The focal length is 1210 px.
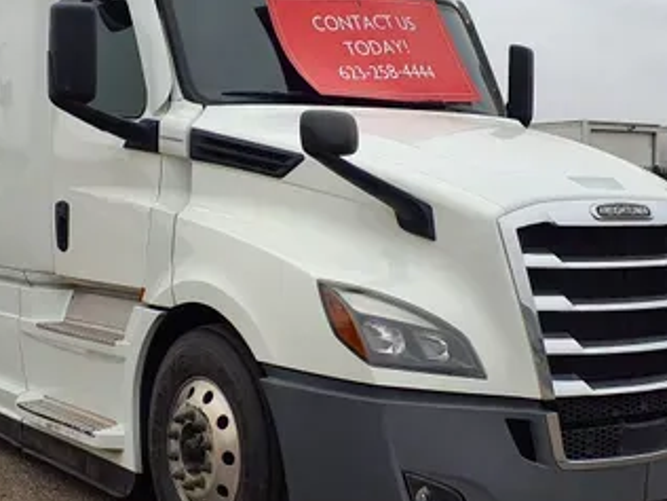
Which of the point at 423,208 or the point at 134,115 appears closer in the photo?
the point at 423,208

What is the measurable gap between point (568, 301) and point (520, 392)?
14.9 inches

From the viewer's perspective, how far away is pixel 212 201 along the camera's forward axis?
16.2 ft

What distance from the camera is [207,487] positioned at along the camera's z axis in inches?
186

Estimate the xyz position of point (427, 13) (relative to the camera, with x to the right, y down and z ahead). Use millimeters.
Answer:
(473, -1198, 6143)

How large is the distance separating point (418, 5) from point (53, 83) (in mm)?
1990

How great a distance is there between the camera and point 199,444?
4.78 metres

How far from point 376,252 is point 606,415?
996 mm

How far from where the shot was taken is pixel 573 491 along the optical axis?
426cm

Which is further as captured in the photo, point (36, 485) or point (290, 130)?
point (36, 485)

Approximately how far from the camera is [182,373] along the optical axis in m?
4.88

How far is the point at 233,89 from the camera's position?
17.2ft

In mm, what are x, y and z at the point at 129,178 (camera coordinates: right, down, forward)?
(-919, -324, 5406)

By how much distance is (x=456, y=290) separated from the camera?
14.0 ft

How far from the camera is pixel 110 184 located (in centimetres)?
552

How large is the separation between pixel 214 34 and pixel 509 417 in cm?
224

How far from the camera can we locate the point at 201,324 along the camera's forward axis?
4933 millimetres

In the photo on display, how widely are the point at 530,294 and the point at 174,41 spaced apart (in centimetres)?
203

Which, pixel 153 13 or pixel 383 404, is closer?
pixel 383 404

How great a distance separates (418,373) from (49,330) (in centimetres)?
247

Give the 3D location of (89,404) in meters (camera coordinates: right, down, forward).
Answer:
(-1.13, 0.72, 5.57)
